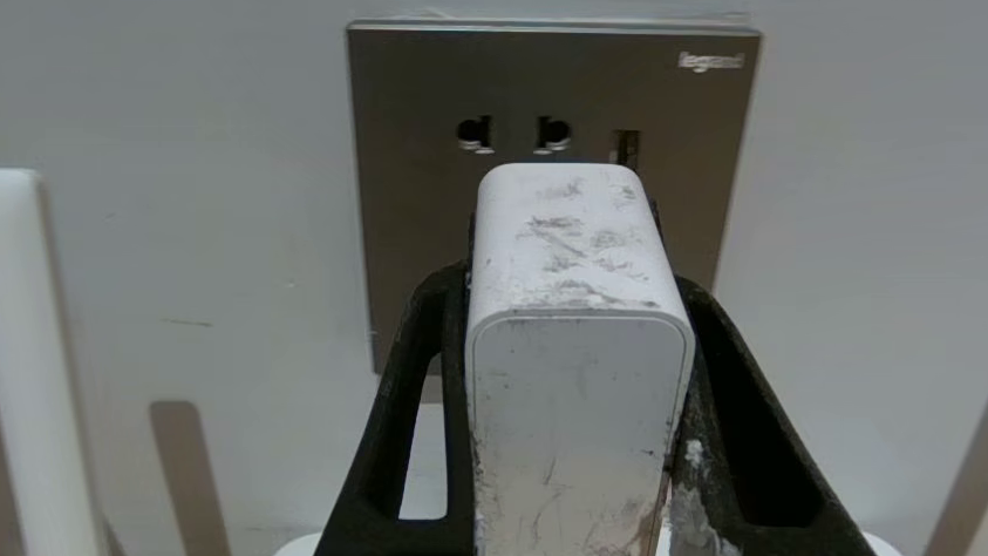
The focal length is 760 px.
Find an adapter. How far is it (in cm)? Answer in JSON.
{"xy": [572, 387], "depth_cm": 9.9}
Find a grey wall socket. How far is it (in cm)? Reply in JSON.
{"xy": [554, 93], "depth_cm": 16.7}
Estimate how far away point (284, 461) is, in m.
0.23
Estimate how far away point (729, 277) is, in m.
0.20
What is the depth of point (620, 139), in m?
0.17
